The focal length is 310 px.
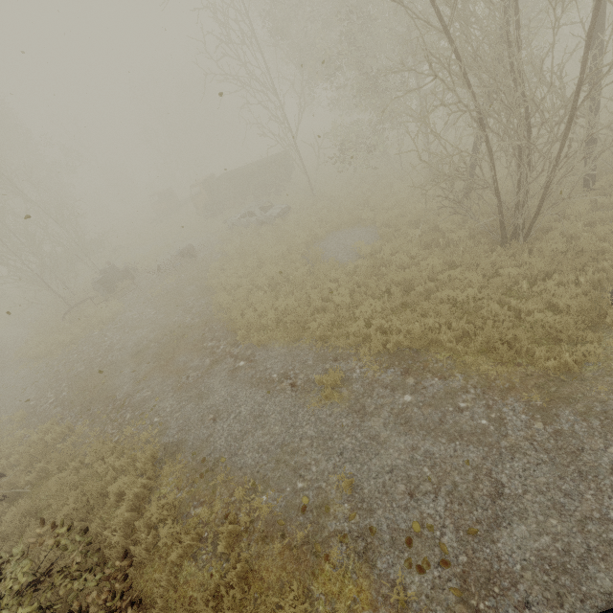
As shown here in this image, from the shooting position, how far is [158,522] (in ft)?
20.6

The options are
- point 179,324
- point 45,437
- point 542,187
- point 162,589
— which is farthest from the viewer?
point 179,324

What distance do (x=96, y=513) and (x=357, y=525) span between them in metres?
6.00

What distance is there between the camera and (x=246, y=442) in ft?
23.2

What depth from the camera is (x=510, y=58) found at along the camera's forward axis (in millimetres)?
6777

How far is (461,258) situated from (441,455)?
18.8ft

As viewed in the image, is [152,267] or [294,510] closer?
[294,510]

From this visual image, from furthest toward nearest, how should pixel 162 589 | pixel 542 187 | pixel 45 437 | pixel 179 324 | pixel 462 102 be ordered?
1. pixel 179 324
2. pixel 45 437
3. pixel 542 187
4. pixel 462 102
5. pixel 162 589

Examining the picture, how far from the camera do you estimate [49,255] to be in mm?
17766

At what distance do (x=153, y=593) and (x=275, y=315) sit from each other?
6.93 m

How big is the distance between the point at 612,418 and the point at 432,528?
11.1 feet

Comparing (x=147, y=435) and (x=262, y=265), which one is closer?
(x=147, y=435)

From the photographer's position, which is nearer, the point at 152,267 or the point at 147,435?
the point at 147,435

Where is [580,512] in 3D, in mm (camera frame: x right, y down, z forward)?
(3763, 2831, 4203)

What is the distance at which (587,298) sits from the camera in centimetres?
620

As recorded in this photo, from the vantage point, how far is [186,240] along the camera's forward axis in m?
22.6

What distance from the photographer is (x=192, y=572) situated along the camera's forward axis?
5344mm

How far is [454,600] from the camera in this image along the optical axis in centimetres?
404

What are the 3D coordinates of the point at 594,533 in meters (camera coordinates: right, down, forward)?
(3.74, 2.96, 3.99)

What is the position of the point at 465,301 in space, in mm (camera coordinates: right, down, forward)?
(4024, -133, 7734)

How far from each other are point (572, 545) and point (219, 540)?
214 inches

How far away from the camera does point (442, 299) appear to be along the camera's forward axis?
852 centimetres

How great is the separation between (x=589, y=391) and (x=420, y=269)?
4847 mm
